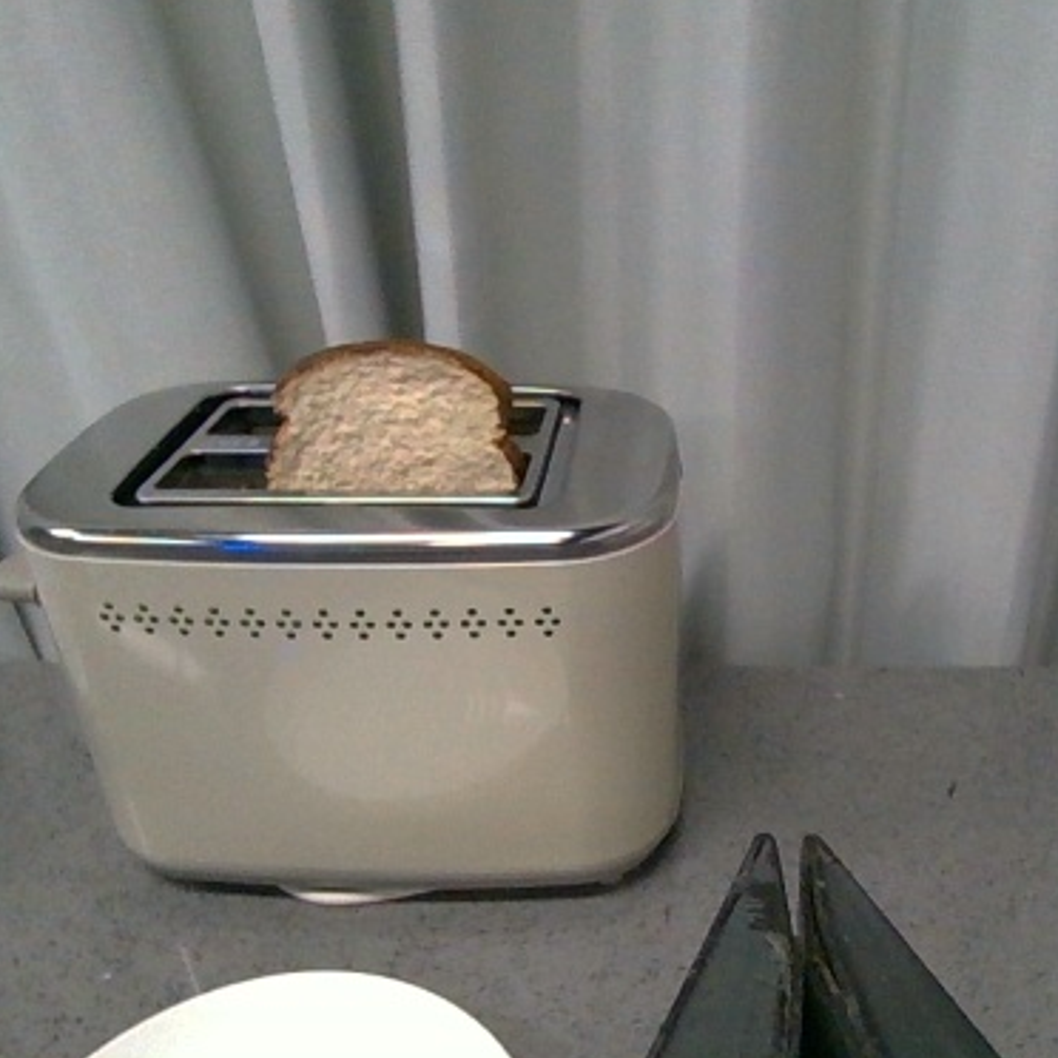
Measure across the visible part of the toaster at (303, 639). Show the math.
True span ≈ 23.9 cm
Opposite edges: (55, 639), (678, 639)
Apparent span = 678 - 55 = 623 px
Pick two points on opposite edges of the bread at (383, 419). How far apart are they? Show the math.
True span ≈ 8.8 cm
Opposite edges: (282, 419), (507, 419)
Apparent span = 507 - 282 = 225 px
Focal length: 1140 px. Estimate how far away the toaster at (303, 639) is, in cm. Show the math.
Depth = focal length * true span / apparent span = 1140 * 23.9 / 623 = 43.7 cm
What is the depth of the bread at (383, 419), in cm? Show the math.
Depth = focal length * true span / apparent span = 1140 * 8.8 / 225 = 44.6 cm
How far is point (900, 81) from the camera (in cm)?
54.0
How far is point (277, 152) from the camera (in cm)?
54.1
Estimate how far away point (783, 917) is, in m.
0.086
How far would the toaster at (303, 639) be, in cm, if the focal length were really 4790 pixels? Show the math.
Depth = focal length * true span / apparent span = 4790 * 23.9 / 623 = 183.8 cm
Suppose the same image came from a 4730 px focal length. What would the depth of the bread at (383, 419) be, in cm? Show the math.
Depth = focal length * true span / apparent span = 4730 * 8.8 / 225 = 185.0 cm
